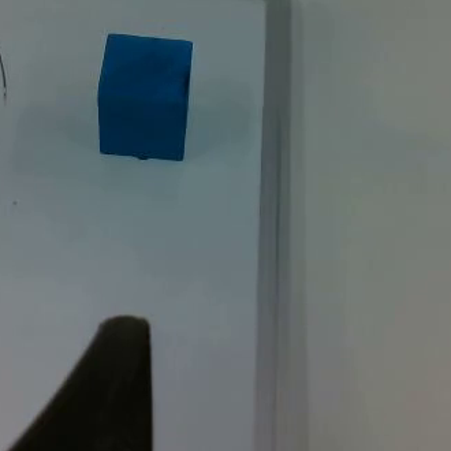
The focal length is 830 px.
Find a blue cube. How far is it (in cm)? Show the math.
Position in the image: (145, 96)
Endpoints: (137, 157), (149, 37)
Apparent span = sqrt((149 - 137)^2 + (157 - 37)^2) = 121 px
Real span ≈ 6.8 cm
Depth = focal length * real span / apparent span = 830 * 6.8 / 121 = 46.6 cm
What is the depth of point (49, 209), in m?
0.45
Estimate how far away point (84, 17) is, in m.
0.56
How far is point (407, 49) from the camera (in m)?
0.55
